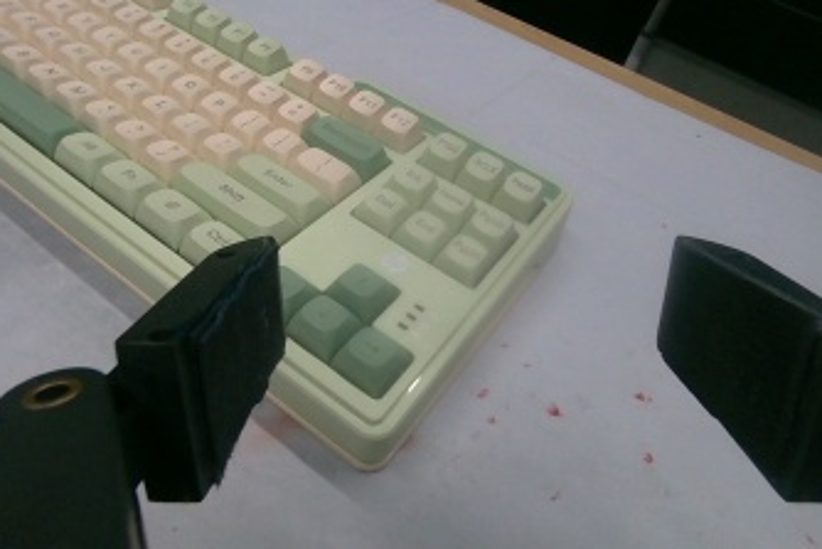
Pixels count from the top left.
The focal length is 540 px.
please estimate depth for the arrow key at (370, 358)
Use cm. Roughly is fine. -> ~16 centimeters
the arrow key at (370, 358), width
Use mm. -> ~17 millimeters
